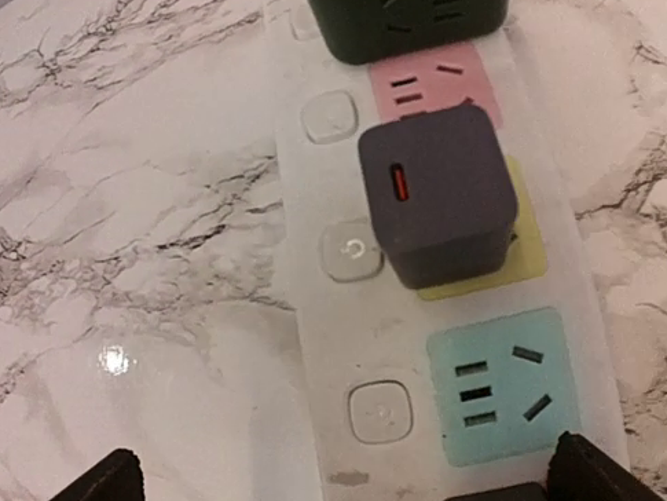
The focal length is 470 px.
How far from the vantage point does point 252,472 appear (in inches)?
5.71

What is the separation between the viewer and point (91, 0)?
24.4 cm

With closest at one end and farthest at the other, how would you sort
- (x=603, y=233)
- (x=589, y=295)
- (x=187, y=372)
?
(x=589, y=295) < (x=603, y=233) < (x=187, y=372)

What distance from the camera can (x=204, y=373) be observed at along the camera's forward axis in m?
0.159

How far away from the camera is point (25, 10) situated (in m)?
0.270

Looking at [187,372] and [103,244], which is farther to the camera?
[103,244]

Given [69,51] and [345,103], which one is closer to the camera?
[345,103]

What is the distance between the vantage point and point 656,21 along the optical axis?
150mm

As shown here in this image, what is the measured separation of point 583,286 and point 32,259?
22.4cm

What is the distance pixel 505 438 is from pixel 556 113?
112mm

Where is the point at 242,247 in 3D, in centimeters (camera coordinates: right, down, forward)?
(-3.2, -0.1, 16.8)

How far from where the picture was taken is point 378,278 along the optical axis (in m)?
0.119

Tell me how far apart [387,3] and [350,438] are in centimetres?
11.4

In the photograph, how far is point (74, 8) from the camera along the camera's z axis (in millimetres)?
247

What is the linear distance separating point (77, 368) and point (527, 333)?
16.8cm

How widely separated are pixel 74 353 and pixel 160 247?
0.196 feet

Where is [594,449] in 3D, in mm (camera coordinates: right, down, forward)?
(54, 41, 82)

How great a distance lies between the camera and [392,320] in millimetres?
116

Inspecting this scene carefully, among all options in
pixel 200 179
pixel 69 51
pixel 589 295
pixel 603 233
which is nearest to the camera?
pixel 589 295

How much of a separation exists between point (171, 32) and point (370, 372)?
0.630 ft

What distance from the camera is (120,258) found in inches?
7.12

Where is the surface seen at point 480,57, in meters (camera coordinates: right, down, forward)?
(0.044, -0.058, 0.131)

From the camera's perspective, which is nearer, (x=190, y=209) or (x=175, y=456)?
(x=175, y=456)
